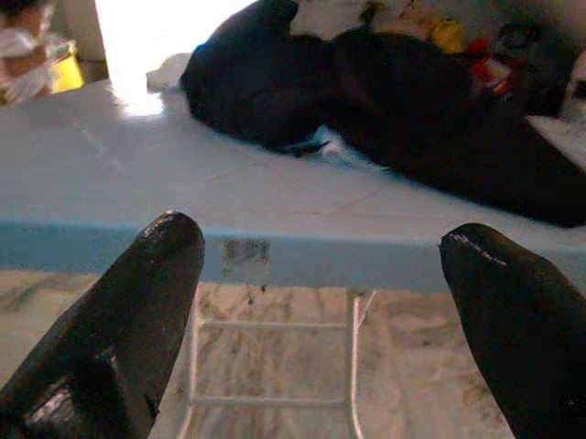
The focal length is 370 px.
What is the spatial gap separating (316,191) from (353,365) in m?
0.58

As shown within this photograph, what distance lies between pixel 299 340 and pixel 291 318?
0.334 ft

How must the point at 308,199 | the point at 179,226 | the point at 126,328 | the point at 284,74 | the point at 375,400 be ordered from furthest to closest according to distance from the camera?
the point at 375,400
the point at 284,74
the point at 308,199
the point at 179,226
the point at 126,328

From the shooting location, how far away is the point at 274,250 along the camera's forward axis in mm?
216

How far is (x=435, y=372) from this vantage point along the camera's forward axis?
102.8 cm

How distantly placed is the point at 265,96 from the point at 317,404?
809 millimetres

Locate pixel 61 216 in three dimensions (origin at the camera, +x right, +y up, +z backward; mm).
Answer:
(-136, -1, -217)

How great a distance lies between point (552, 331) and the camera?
0.208 ft

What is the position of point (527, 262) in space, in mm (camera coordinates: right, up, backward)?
(48, -10, -75)

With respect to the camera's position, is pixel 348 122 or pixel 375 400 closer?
pixel 348 122

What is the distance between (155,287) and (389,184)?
0.23 metres

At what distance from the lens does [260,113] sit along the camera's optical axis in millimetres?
350

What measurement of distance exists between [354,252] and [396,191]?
0.08 m

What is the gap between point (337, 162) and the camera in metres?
0.31

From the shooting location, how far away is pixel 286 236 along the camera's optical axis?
0.692 ft

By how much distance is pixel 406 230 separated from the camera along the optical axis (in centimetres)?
22.3

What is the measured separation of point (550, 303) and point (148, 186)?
0.25m

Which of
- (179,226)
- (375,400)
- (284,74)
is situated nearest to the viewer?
(179,226)

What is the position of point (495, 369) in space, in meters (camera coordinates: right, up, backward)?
(0.043, -0.033, -0.078)

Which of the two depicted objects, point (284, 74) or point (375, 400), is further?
point (375, 400)

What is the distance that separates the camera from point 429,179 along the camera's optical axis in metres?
0.28

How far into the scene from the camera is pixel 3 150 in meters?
0.33
